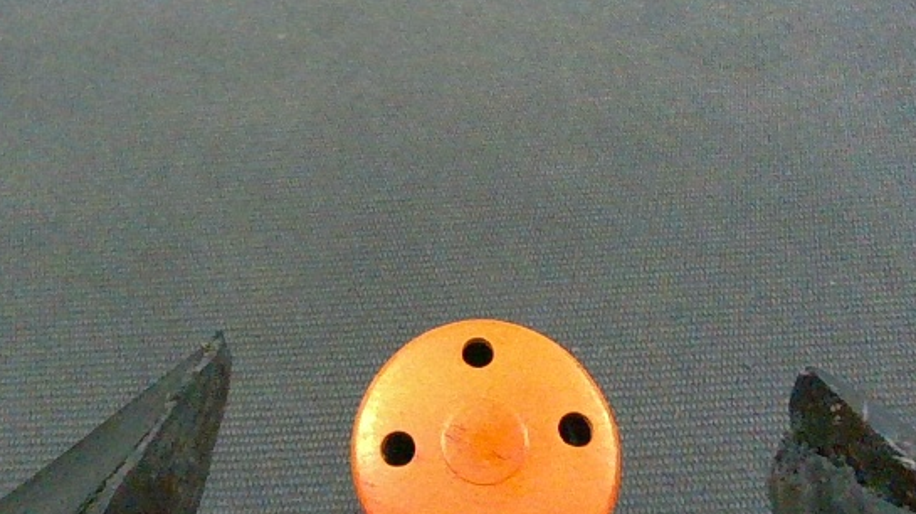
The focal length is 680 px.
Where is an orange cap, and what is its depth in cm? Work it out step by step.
Pixel: (486, 456)
Opposite edges: (353, 463), (619, 459)
Span in the image = sqrt((619 - 353)^2 + (463 - 459)^2) = 266 px
Actual span ≈ 4.2 cm
Depth = focal length * actual span / span in the image = 680 * 4.2 / 266 = 10.7 cm
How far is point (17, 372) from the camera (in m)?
0.214
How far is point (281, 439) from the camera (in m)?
0.194
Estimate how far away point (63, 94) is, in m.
0.300
